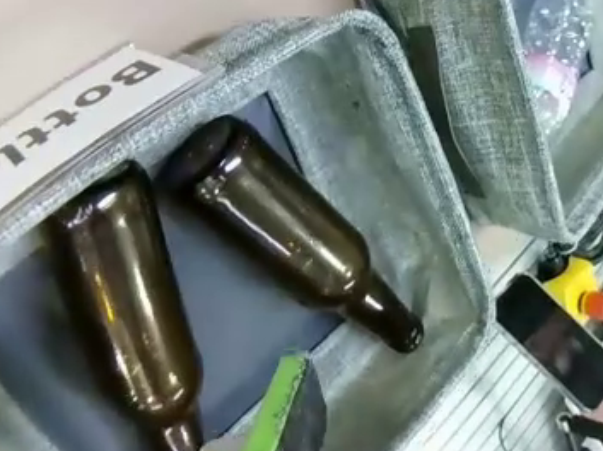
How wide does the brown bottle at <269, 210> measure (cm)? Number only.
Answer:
4.7
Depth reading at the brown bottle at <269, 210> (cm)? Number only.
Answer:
30.5
